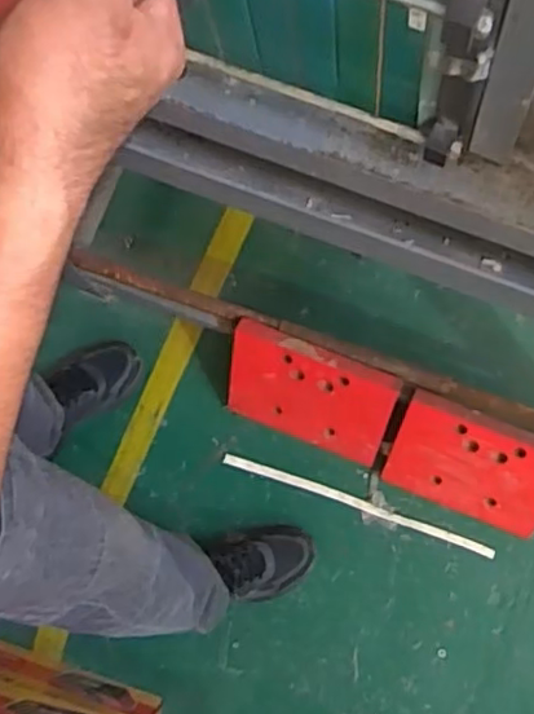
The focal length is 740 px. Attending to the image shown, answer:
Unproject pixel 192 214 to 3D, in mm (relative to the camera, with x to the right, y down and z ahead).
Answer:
(-148, -285, 1575)

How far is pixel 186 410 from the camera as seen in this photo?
1348 mm

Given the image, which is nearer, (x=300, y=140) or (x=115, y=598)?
(x=300, y=140)

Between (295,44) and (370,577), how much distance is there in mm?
910

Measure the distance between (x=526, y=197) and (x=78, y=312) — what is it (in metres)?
1.012

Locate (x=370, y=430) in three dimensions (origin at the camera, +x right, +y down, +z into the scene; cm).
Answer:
(17.1, 12.1, 120.7)

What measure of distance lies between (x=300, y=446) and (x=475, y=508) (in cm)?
31.8

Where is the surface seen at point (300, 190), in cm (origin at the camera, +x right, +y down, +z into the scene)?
(3.1, -14.1, 66.1)

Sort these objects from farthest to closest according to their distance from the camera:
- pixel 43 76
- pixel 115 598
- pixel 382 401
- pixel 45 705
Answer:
pixel 382 401
pixel 45 705
pixel 115 598
pixel 43 76

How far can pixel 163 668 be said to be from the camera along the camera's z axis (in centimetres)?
126.6

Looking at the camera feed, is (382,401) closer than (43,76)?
No

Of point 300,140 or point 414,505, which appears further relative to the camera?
point 414,505

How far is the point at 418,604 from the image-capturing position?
1192 millimetres

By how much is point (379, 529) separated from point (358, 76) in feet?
2.815

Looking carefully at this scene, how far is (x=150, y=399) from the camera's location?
1356 mm

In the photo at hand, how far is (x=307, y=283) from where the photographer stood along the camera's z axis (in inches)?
54.68

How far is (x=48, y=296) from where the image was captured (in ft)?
1.090

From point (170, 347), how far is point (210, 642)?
530mm

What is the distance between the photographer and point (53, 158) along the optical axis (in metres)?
0.317

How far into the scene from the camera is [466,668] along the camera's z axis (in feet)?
3.806

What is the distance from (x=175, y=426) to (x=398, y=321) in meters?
0.447

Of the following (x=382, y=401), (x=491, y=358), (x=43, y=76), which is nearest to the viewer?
(x=43, y=76)

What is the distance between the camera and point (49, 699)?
1.022 metres
